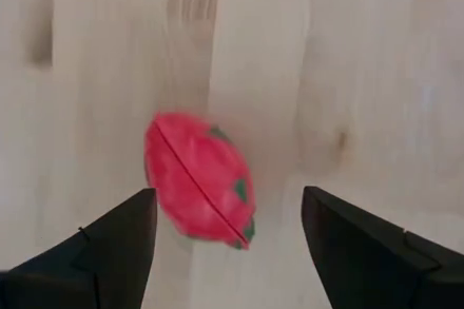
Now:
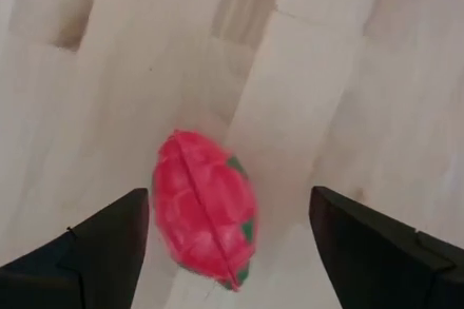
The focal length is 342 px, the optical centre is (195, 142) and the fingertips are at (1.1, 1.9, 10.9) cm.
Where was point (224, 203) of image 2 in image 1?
[213, 171]
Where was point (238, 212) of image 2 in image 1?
[229, 177]
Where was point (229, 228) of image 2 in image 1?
[224, 193]
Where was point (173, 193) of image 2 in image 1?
[164, 172]
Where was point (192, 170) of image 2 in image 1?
[177, 149]
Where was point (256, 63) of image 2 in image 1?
[217, 34]
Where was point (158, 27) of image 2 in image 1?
[118, 24]
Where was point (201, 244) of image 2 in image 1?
[202, 213]
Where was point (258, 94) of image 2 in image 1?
[227, 62]
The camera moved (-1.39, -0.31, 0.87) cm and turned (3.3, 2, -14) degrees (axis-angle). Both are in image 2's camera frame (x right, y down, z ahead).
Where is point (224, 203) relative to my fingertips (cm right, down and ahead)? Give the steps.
Match in image 1: (213, 171)
Lens distortion: small
With the camera's turn undone = (213, 171) rotated by (-3.3, -2, 14) degrees = (191, 193)
Disparity in x = 191 − 224 = -33 px
Pixels from centre = 191 − 195 = -4 px
Depth = (focal length × move right − pixels from centre × move ahead) ÷ disparity = (342 × (-1.39) − (-4) × 0.87) ÷ (-33) = (-475.38 − (-3.48)) ÷ (-33) = -471.9 ÷ (-33) = 14.3 cm
Right of the camera = (x − centre x) × depth ÷ focal length = (224 − 195) × 14.3 ÷ 342 = 1.2 cm
Down from the camera = (y − centre y) × depth ÷ focal length = (203 − 142) × 14.3 ÷ 342 = 2.6 cm
Offset = (right, down, depth) − fingertips = (1.2, 2.6, 14.3) − (1.1, 1.9, 10.9) = (0.1, 0.7, 3.4) cm
Between the fingers? no
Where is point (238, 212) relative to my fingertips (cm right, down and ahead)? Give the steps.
Match in image 1: (229, 177)
Lens distortion: small
With the camera's turn undone = (229, 177) rotated by (-3.3, -2, 14) degrees = (205, 203)
Disparity in x = 205 − 238 = -33 px
Pixels from centre = 205 − 195 = 10 px
Depth = (focal length × move right − pixels from centre × move ahead) ÷ disparity = (342 × (-1.39) − 10 × 0.87) ÷ (-33) = (-475.38 − 8.7) ÷ (-33) = -484.08 ÷ (-33) = 14.7 cm
Right of the camera = (x − centre x) × depth ÷ focal length = (238 − 195) × 14.7 ÷ 342 = 1.8 cm
Down from the camera = (y − centre y) × depth ÷ focal length = (212 − 142) × 14.7 ÷ 342 = 3.0 cm
Offset = (right, down, depth) − fingertips = (1.8, 3.0, 14.7) − (1.1, 1.9, 10.9) = (0.7, 1.1, 3.8) cm
Between the fingers? no
